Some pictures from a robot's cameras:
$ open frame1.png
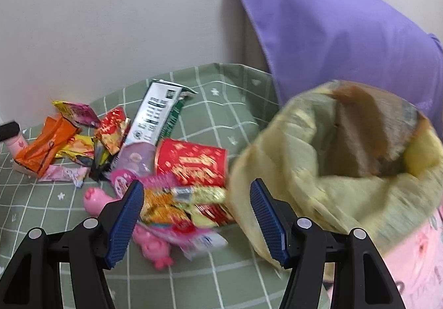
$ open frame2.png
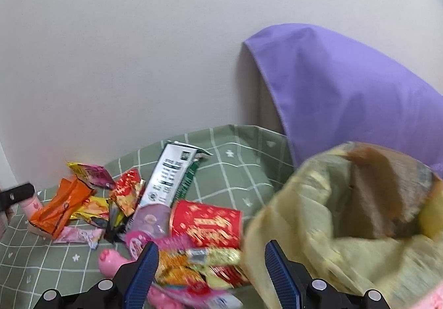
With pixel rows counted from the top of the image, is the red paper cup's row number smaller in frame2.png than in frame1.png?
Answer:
no
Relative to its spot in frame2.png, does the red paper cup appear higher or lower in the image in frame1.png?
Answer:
higher
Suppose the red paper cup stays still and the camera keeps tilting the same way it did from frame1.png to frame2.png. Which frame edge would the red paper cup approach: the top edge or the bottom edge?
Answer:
the bottom edge
